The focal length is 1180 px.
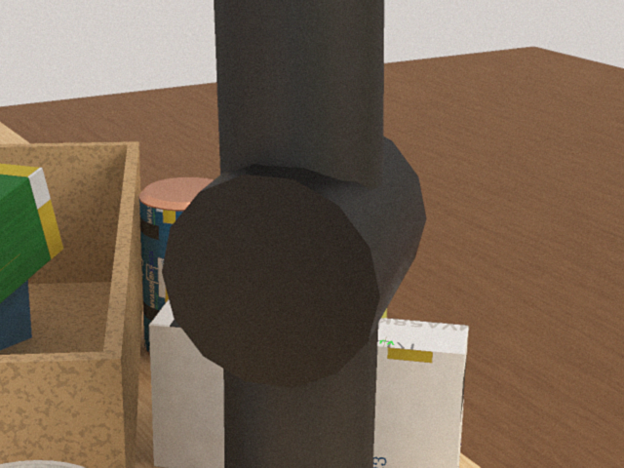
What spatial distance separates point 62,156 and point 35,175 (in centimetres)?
13.0

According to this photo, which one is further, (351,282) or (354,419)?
(354,419)

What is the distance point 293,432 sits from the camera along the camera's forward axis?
530 mm

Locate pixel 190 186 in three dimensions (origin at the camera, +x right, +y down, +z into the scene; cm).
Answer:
(-8.5, -3.3, 82.3)

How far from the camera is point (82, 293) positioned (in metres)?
0.944

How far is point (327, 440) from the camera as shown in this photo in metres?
0.534

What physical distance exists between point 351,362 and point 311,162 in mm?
97

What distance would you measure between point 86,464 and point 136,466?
12.1cm

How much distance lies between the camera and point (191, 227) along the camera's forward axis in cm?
49.3

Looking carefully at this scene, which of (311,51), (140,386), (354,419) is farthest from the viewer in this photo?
(140,386)

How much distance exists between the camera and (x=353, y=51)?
18.95 inches

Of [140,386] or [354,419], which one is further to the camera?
[140,386]

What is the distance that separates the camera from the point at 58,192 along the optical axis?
0.938m

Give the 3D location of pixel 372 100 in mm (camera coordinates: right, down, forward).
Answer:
(26, -56, 497)

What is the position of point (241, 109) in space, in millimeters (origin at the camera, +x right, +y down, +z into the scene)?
(-30, -52, 490)

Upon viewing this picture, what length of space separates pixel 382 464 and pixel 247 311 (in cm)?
21.2

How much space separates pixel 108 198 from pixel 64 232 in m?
0.046

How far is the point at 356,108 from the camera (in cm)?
49.0

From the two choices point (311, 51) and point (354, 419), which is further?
point (354, 419)

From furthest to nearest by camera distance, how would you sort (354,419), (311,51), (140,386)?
(140,386) > (354,419) > (311,51)

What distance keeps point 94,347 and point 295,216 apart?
41.1 cm

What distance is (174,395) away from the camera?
68.3cm

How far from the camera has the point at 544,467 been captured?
244.1cm
